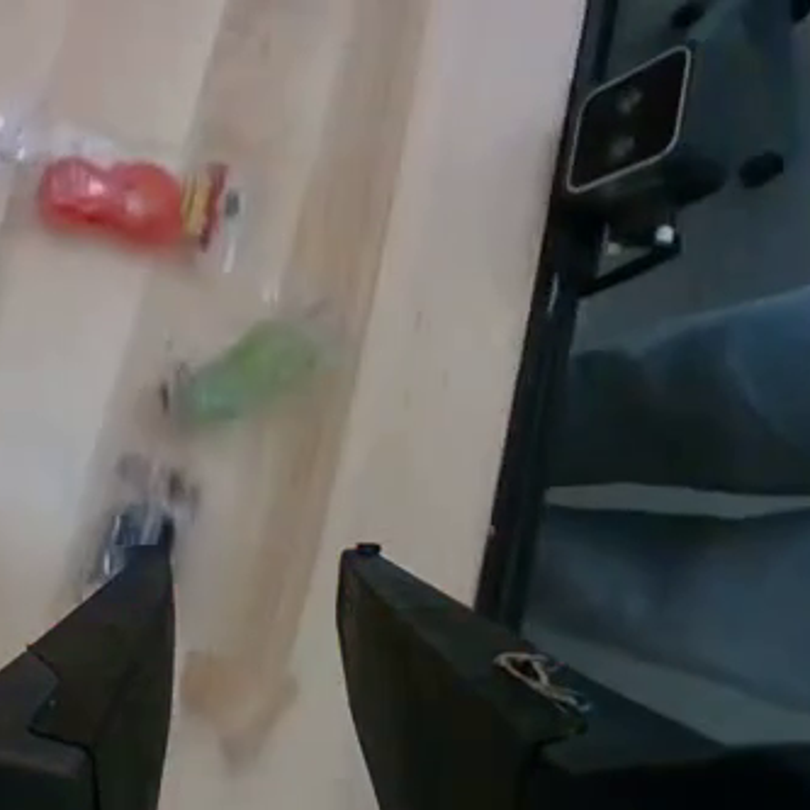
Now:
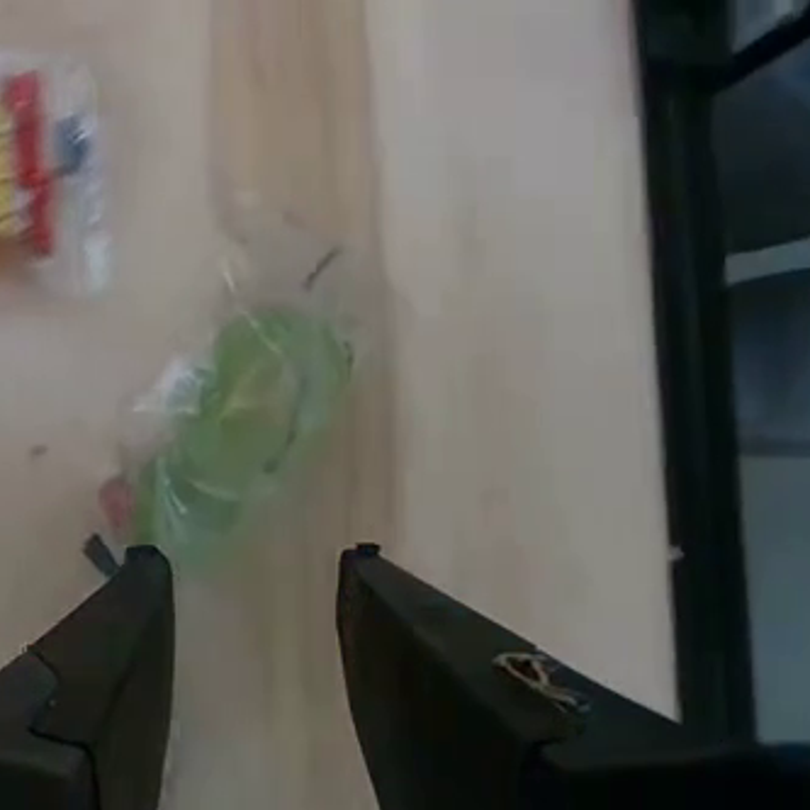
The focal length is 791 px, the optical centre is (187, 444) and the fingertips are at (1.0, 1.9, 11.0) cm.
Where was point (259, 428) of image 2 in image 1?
[260, 375]
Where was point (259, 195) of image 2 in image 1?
[301, 266]
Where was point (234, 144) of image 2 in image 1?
[306, 231]
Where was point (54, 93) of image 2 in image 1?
[231, 176]
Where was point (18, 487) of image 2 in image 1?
[149, 355]
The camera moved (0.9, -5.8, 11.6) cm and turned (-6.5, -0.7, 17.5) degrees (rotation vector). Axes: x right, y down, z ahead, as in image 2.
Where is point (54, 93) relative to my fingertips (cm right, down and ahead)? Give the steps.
In image 1: (231, 176)
Lens distortion: small
Without the rotation = (231, 176) rotated by (6.5, 0.7, -17.5) degrees = (142, 70)
Disparity in x = 142 - 54 = 88 px
Pixels from centre = 142 - 187 = -45 px
Depth = (focal length × move right - pixels from centre × move ahead) / disparity = (791 × 0.9 - (-45) × 11.6) / 88 = (711.9 - (-522)) / 88 = 1233.9 / 88 = 14.0 cm
Right of the camera = (x - centre x) × depth / focal length = (54 - 187) × 14.0 / 791 = -2.4 cm
Down from the camera = (y - centre y) × depth / focal length = (93 - 444) × 14.0 / 791 = -6.2 cm
From the fingertips = (right, down, depth) - fingertips = (-2.4, -6.2, 14.0) - (1.0, 1.9, 11.0) = (-3.4, -8.1, 3.0) cm
Is that point where the fingertips would close? no
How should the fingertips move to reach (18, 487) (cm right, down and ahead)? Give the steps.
In image 1: (149, 355)
Lens distortion: small
Without the rotation = (149, 355) rotated by (6.5, 0.7, -17.5) degrees = (119, 279)
Disparity in y = 279 - 487 = -208 px
Pixels from centre = 279 - 444 = -165 px
Depth = (focal length × move down - pixels from centre × move ahead) / disparity = (791 × (-5.8) - (-165) × 11.6) / (-208) = (-4587.8 - (-1914)) / (-208) = -2673.8 / (-208) = 12.9 cm
Right of the camera = (x - centre x) × depth / focal length = (18 - 187) × 12.9 / 791 = -2.8 cm
Down from the camera = (y - centre y) × depth / focal length = (487 - 444) × 12.9 / 791 = 0.7 cm
From the fingertips = (right, down, depth) - fingertips = (-2.8, 0.7, 12.9) - (1.0, 1.9, 11.0) = (-3.8, -1.2, 1.9) cm
Is that point where the fingertips would close? no
